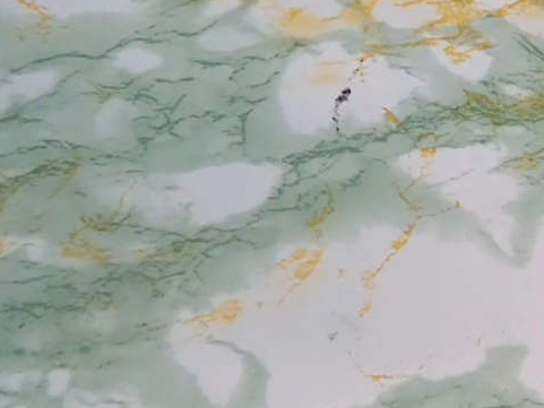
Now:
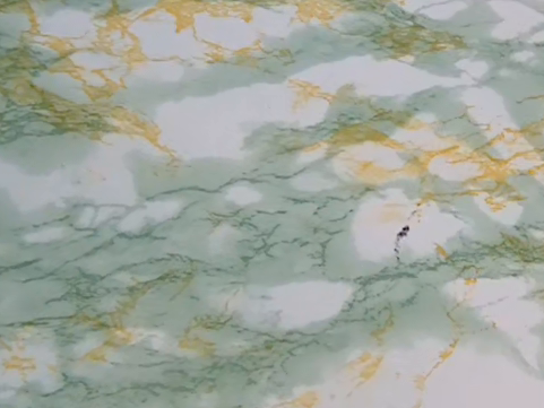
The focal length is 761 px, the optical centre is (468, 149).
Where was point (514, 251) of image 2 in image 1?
[481, 112]
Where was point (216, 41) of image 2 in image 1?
out of view
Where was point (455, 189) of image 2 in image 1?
[407, 38]
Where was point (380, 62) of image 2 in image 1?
out of view
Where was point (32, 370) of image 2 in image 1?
out of view
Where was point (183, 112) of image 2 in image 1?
out of view
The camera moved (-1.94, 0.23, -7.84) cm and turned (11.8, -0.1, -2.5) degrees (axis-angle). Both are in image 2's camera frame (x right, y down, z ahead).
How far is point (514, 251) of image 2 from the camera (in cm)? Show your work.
In image 1: (481, 112)
Lens distortion: small, but non-square pixels can throw off triangulation
Depth ~ 41.5 cm
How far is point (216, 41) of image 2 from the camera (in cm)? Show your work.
In image 1: out of view, so can't triangulate
Depth ~ 44.9 cm
